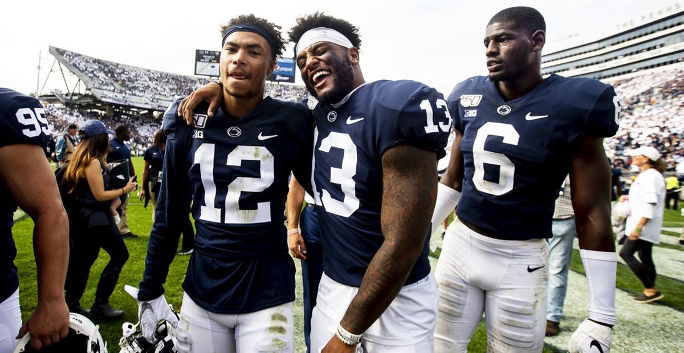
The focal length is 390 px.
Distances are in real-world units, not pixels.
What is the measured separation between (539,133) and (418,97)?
814 mm

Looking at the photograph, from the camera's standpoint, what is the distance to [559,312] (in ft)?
12.0

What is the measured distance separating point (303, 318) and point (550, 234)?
2.65 m

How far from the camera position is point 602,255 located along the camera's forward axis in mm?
1779

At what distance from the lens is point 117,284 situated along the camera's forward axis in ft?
15.1

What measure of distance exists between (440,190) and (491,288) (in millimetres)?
637

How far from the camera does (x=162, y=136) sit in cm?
586

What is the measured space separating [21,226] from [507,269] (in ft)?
29.2

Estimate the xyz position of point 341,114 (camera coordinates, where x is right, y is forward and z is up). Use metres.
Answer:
(0.00, 1.64, 0.26)

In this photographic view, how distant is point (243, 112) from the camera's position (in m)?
1.94

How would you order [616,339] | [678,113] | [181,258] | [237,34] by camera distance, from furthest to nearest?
[678,113] → [181,258] → [616,339] → [237,34]

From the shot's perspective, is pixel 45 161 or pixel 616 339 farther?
pixel 616 339

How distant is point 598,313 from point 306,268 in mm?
1858

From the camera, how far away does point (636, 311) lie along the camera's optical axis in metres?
4.24

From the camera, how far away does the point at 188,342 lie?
1860mm

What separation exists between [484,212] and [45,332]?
6.60 ft

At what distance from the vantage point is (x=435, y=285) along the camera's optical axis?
172 centimetres

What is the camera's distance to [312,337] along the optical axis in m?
1.72

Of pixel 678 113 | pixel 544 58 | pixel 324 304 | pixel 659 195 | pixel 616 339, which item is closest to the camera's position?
pixel 324 304

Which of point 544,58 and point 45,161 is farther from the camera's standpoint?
point 544,58

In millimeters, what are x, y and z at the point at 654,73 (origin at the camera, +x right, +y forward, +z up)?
(27770, 34219, 9164)

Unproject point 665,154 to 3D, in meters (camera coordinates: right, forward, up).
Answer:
(16.79, 20.00, 1.12)
